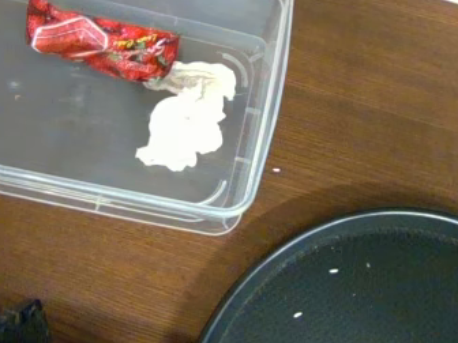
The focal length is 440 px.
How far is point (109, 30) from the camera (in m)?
0.384
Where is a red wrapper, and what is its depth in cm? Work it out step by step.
Position in the image: (131, 52)
Edge pixels: (26, 23), (172, 62)
Span in pixels = sqrt((172 - 26)**2 + (62 - 23)**2) = 151 px
Actual span ~ 13.3 cm
Depth = focal length * actual span / span in pixels = 440 * 13.3 / 151 = 38.8 cm
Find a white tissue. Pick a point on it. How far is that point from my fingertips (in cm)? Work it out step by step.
Where the fingertips would meet: pixel (263, 320), depth ~ 9.5 cm
White tissue: pixel (188, 115), depth ~ 36.2 cm
Ahead = object depth - fingertip depth = 36.2 - 9.5 = 26.7 cm
Right of the fingertips ~ -6.4 cm
Down from the fingertips ~ -7.4 cm
Distance = sqrt(ahead**2 + right**2 + down**2) = sqrt(26.7**2 + (-6.4)**2 + (-7.4)**2) = 28.4 cm
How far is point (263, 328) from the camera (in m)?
0.350
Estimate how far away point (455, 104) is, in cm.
43.8
